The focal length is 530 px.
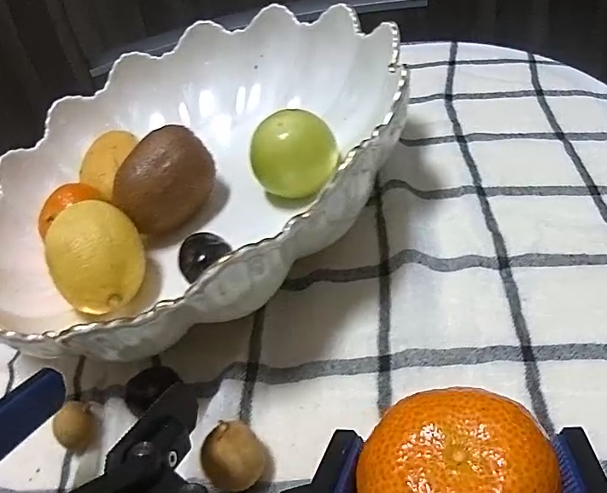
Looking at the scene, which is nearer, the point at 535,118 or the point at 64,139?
the point at 535,118

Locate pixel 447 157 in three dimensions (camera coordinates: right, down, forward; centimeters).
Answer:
(8.3, -5.4, 30.1)

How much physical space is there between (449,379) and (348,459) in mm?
108

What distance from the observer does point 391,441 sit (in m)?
0.100

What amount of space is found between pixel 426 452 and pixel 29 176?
350 mm

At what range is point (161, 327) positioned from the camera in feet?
0.668

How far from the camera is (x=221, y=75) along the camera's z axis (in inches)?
15.35

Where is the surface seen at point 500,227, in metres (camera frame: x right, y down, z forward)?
(0.098, -0.011, 0.250)

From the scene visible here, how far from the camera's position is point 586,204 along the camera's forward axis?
24.5 centimetres

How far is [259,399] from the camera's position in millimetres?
222

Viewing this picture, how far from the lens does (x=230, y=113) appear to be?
1.268ft

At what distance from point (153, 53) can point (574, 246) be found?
79.4cm

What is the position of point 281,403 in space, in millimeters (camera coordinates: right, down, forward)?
(-11, 66, 217)

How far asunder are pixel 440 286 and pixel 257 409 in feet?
0.325

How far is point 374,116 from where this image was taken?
278 millimetres

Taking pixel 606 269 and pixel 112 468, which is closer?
pixel 112 468

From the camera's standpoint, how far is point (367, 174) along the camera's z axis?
213mm

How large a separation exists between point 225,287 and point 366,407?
0.073 m

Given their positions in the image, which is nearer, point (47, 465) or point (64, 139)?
point (47, 465)

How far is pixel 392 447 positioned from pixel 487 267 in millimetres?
155

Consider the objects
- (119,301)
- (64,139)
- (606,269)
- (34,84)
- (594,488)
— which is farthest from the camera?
(34,84)

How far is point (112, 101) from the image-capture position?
0.386 metres

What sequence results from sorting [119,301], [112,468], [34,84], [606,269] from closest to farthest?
[112,468], [606,269], [119,301], [34,84]
